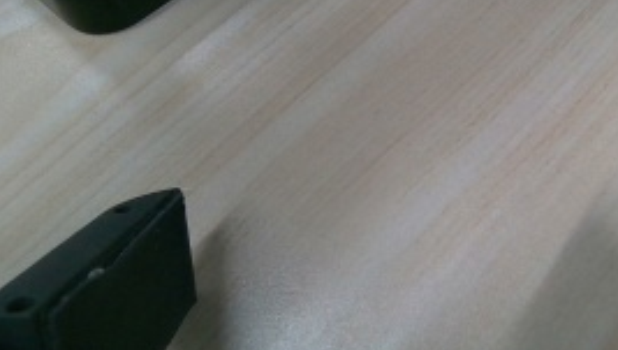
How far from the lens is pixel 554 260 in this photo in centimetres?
9.6

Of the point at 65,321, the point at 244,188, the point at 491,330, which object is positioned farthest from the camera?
the point at 244,188

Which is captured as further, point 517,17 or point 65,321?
point 517,17

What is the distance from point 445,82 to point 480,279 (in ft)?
0.159

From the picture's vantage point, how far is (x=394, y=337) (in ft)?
0.308

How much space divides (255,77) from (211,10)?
0.026 m

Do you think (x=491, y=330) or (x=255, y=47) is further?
(x=255, y=47)

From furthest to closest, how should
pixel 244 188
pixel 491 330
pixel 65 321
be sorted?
pixel 244 188
pixel 491 330
pixel 65 321

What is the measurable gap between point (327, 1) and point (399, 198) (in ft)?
0.197

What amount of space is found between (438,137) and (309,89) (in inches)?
1.31

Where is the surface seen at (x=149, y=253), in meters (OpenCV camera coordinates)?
(-0.023, 0.011, 0.077)

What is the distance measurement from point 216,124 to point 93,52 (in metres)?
0.040

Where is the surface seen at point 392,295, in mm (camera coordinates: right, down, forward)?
(16, 24, 97)

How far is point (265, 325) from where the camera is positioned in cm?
9.8

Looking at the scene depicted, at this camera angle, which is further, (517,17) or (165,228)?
(517,17)

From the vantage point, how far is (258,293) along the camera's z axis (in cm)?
10.1

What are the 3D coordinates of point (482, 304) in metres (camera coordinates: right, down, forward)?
(0.034, 0.025, 0.094)

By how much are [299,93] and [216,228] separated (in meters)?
0.037

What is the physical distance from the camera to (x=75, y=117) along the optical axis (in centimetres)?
12.5

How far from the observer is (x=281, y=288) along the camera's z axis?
0.101 metres

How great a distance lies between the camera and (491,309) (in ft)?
0.306

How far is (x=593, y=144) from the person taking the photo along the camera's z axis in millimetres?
106

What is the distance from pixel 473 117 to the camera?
11.3 centimetres
